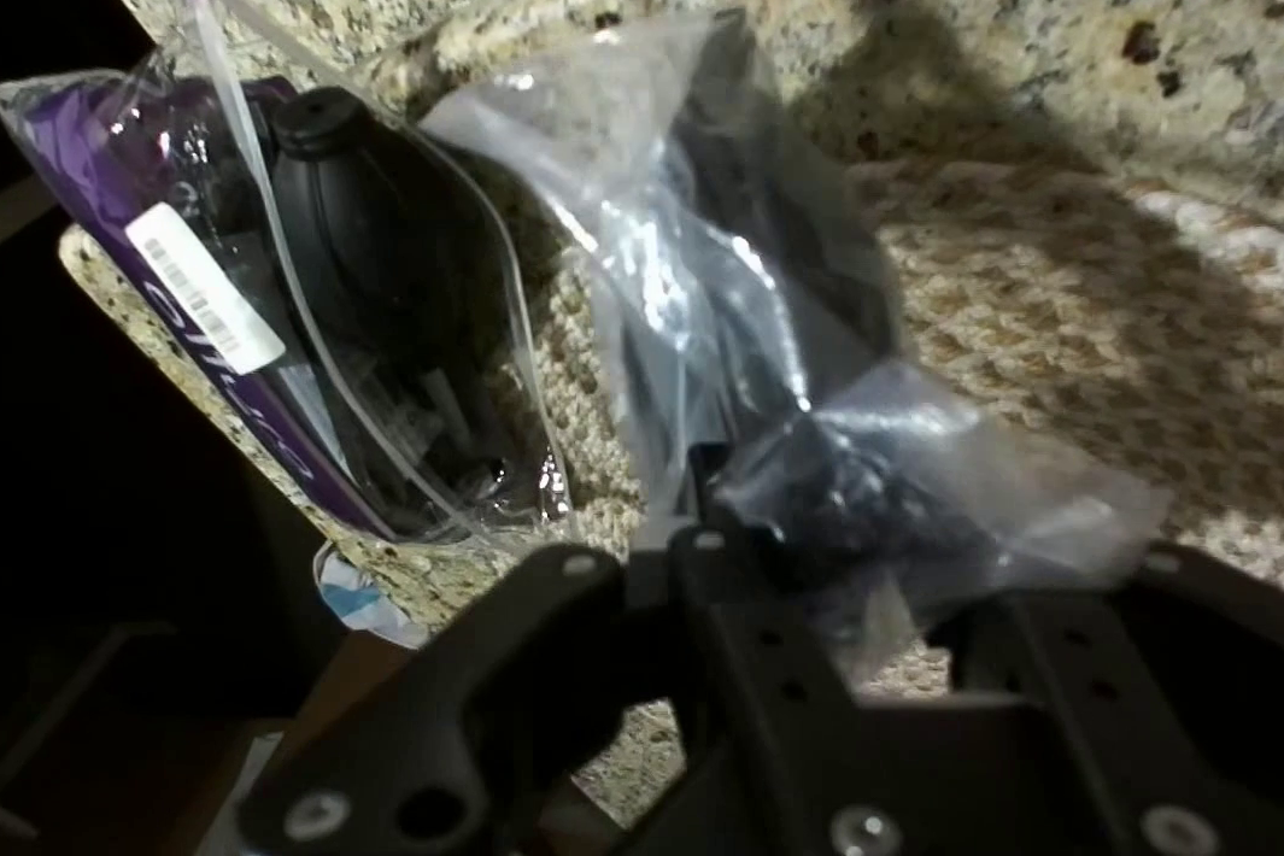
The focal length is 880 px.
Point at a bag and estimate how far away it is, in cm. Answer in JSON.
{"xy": [303, 233], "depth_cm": 24.6}
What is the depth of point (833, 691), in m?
0.088
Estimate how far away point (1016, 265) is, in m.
0.244
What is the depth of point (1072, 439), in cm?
27.7
